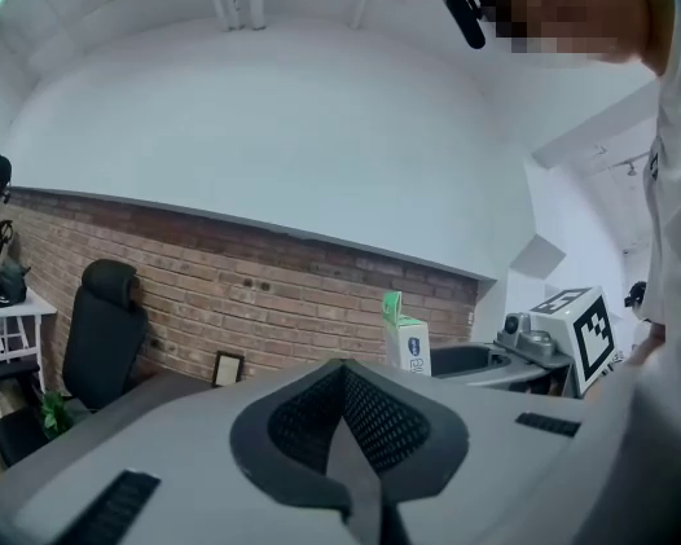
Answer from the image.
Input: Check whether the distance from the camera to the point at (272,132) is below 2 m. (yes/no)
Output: yes
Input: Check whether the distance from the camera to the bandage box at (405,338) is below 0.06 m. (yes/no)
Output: no
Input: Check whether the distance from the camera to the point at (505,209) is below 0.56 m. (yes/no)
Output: no
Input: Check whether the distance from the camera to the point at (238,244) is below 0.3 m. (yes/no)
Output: no
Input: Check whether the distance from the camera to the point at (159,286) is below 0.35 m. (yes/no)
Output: no
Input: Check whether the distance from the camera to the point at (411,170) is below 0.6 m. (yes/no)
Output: no
